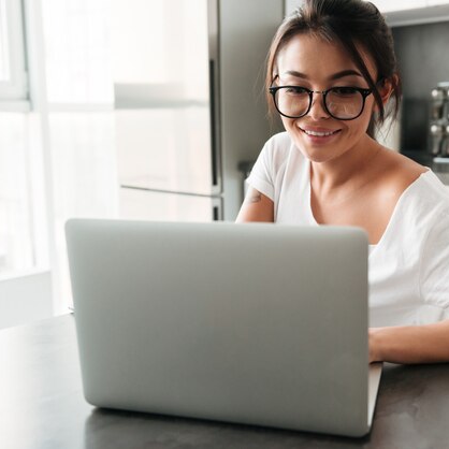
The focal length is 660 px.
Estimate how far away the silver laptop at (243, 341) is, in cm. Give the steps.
Endpoints: (74, 321), (368, 333)
Real span ≈ 29.8 cm
Span in pixels = √((368 - 74)² + (333 - 321)²) = 294 px
Distance = focal length × real span / span in pixels = 660 × 29.8 / 294 = 66.9 cm
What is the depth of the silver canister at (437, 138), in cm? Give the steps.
Endpoints: (436, 124), (436, 155)
Real span ≈ 13.3 cm
Span in pixels = 155 - 124 = 31 px
Distance = focal length × real span / span in pixels = 660 × 13.3 / 31 = 283.2 cm
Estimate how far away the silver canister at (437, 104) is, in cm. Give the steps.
Endpoints: (437, 87), (437, 119)
Real span ≈ 13.5 cm
Span in pixels = 119 - 87 = 32 px
Distance = focal length × real span / span in pixels = 660 × 13.5 / 32 = 278.4 cm
